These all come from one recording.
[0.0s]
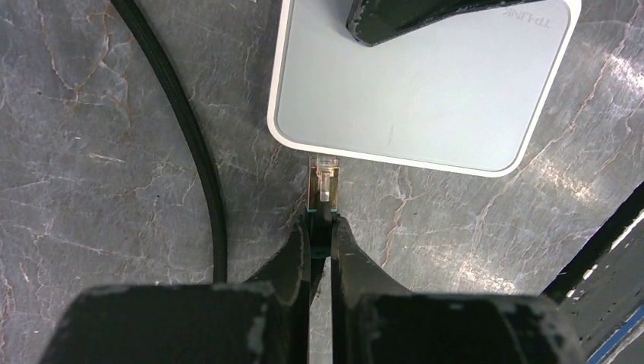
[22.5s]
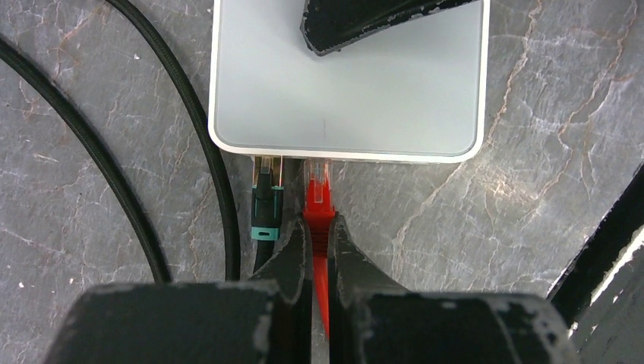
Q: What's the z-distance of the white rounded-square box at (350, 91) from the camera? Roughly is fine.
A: 12 centimeters.
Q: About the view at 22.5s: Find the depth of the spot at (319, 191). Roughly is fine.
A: 14 centimeters.
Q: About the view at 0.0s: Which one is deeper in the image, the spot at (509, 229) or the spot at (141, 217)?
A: The spot at (509, 229).
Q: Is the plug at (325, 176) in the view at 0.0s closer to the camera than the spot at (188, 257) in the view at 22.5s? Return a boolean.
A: True
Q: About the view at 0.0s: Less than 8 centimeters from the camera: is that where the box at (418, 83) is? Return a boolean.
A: False
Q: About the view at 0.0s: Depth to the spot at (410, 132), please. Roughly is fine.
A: 12 centimeters.
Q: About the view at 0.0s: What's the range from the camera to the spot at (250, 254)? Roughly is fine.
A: 15 centimeters.
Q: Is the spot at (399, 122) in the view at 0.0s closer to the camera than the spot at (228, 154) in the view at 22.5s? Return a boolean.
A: True
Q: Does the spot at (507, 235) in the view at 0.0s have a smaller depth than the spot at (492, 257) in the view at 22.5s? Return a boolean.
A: False
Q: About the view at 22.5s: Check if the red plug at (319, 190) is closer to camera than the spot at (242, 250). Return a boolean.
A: True
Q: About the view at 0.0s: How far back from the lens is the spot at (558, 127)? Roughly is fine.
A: 16 centimeters.
